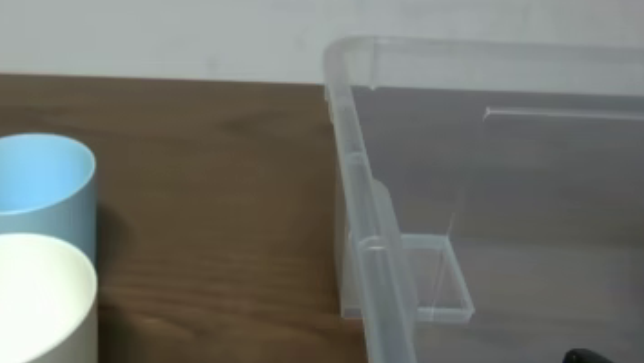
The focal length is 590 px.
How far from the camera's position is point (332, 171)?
470 mm

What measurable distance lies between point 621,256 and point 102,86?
0.47m

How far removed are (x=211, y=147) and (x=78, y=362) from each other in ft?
0.93

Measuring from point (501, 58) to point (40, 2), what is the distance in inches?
17.00

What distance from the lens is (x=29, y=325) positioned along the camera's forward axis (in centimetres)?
25.8

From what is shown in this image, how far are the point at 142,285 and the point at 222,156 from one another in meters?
0.16

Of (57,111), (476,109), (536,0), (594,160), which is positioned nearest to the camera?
(476,109)

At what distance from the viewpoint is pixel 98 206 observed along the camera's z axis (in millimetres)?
405

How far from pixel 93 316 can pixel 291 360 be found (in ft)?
0.39

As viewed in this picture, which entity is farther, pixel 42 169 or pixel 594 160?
pixel 594 160

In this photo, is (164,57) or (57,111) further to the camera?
(164,57)

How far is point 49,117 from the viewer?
509 mm

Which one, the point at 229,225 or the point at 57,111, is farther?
the point at 57,111

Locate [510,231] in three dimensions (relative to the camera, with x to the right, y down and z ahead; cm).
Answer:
(12.2, 3.2, 39.9)

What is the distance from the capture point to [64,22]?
548mm

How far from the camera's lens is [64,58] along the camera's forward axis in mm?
569

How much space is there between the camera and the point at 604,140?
367mm

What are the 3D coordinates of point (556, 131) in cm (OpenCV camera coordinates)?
(13.6, -2.9, 36.0)

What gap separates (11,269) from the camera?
24.8 centimetres

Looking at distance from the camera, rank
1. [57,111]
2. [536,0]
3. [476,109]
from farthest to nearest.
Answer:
1. [536,0]
2. [57,111]
3. [476,109]

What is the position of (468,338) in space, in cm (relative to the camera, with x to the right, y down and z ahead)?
(7.9, 8.6, 33.3)

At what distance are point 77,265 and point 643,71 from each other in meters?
0.32

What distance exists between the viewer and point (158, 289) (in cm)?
34.1
